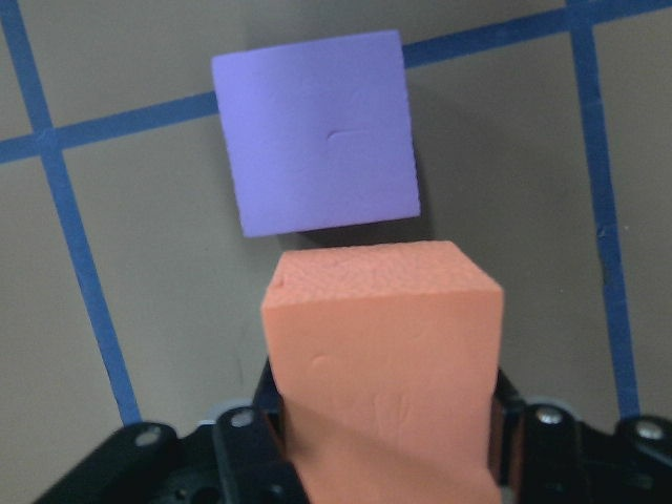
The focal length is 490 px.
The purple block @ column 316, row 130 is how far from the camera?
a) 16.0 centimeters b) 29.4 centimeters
a) 16.0 centimeters
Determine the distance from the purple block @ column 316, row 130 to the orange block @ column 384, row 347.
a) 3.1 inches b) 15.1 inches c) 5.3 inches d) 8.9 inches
a) 3.1 inches
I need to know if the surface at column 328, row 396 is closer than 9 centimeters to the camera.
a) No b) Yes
a) No
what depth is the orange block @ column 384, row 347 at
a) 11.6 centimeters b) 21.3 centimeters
a) 11.6 centimeters
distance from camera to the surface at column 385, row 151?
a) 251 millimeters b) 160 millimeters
b) 160 millimeters
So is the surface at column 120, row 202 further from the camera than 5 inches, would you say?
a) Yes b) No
a) Yes
